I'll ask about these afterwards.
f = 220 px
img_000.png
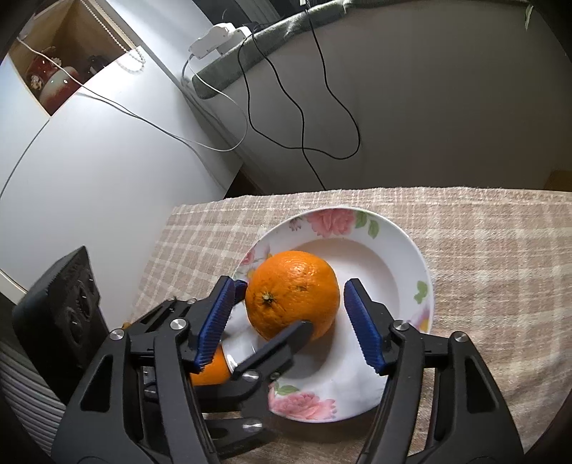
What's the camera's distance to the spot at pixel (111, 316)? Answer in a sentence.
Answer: The estimated depth of the spot at pixel (111, 316) from the camera is 34.0 centimeters.
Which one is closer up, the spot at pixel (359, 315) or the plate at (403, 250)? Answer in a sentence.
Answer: Comparing the spot at pixel (359, 315) and the plate at (403, 250), the smaller distance from the camera belongs to the spot at pixel (359, 315).
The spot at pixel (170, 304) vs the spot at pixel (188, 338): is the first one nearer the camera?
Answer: no
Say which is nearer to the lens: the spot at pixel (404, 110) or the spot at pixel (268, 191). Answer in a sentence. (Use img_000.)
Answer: Between the spot at pixel (404, 110) and the spot at pixel (268, 191), the one that comes first in depth is the spot at pixel (404, 110).
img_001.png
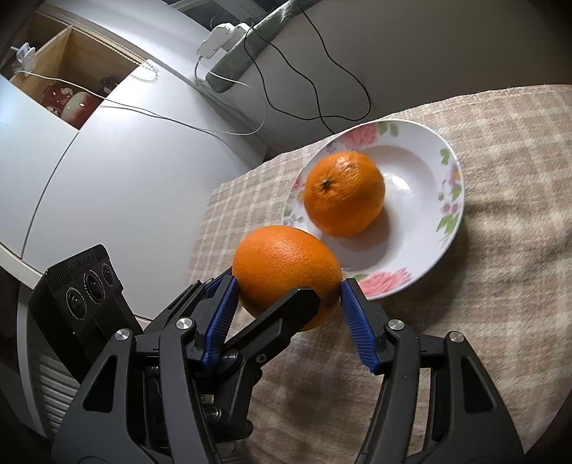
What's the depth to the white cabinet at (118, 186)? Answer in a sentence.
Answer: The z-distance from the camera to the white cabinet at (118, 186) is 37.6 centimeters.
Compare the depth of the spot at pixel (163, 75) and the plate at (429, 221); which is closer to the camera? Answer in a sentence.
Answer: The nearer to the camera, of the spot at pixel (163, 75) and the plate at (429, 221), is the plate at (429, 221).
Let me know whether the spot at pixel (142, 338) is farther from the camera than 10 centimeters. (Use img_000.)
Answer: no
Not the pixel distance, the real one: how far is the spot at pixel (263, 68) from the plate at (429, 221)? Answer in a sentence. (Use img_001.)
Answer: Between the spot at pixel (263, 68) and the plate at (429, 221), the distance is 51.0 centimeters.
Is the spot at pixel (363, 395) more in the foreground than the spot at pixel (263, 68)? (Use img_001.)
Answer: yes
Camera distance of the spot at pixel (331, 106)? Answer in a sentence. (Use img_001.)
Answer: The z-distance from the camera to the spot at pixel (331, 106) is 50.7 centimeters.
